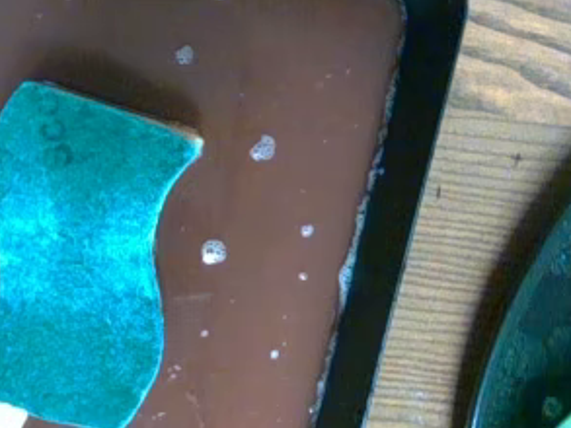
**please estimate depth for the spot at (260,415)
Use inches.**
10.4

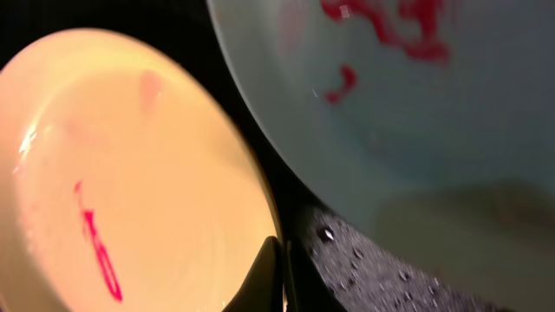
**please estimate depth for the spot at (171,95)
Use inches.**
4.6

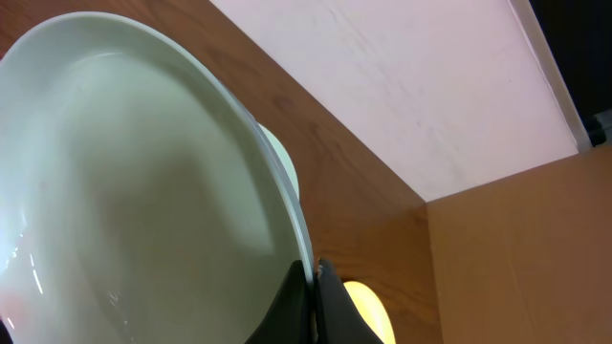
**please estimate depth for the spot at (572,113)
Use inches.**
24.3

